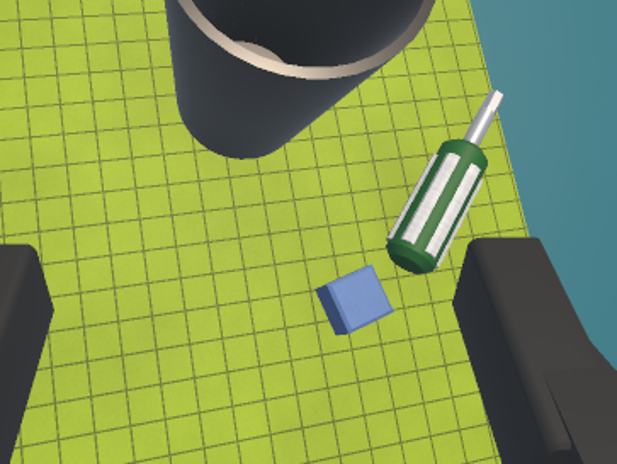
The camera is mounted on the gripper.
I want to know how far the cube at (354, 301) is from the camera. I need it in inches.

~10 in

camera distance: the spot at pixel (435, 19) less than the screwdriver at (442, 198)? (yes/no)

no

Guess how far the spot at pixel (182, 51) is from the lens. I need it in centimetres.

~19 cm

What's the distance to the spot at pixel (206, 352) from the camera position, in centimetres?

~25 cm

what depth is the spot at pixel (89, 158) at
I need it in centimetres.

~25 cm

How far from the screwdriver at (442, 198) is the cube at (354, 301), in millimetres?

~54 mm

